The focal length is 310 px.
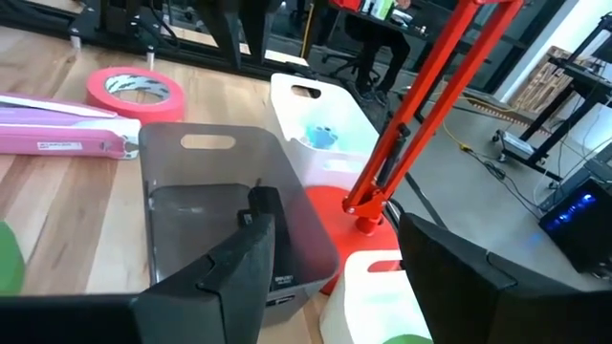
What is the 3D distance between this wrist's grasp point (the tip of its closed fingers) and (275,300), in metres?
0.142

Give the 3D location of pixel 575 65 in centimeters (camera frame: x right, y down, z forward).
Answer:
(233.1, -95.0, 271.5)

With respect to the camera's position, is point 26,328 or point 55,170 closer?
point 26,328

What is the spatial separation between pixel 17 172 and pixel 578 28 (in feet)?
18.555

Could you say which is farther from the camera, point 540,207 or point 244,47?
point 540,207

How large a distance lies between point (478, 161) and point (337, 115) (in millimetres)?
2934

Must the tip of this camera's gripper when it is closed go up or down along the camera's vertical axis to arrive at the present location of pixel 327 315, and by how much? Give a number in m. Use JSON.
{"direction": "down", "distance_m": 0.109}

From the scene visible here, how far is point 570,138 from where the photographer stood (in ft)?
9.932

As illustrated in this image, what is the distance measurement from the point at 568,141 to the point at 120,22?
12.551 feet

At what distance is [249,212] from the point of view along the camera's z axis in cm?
34.3

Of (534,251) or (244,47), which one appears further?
(534,251)

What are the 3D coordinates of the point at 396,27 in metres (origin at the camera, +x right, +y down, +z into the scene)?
(0.632, -1.092, 2.313)

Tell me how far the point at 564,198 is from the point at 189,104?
2870 mm

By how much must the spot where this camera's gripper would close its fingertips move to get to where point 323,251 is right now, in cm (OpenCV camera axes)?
(-0.1, 5.0, 15.7)

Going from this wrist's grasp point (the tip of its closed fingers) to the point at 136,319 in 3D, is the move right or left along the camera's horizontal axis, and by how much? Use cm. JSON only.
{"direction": "left", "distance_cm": 3.1}

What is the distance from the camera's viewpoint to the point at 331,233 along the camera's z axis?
0.348 metres

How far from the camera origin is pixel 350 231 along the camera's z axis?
1.180ft

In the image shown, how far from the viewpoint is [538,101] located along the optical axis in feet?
14.556

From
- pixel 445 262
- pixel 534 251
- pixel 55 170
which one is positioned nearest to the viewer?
pixel 445 262

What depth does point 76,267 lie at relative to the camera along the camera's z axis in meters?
0.255

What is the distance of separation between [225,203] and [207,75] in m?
0.325

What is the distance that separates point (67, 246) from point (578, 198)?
294.9 centimetres

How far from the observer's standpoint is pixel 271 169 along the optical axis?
35.6cm

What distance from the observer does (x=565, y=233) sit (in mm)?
2288

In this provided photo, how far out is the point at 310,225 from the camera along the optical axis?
0.285 meters

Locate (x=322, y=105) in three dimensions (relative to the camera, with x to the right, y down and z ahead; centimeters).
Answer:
(1.9, -11.8, 54.6)

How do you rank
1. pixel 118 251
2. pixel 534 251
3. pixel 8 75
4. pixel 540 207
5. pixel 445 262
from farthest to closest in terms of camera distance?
1. pixel 540 207
2. pixel 534 251
3. pixel 8 75
4. pixel 118 251
5. pixel 445 262
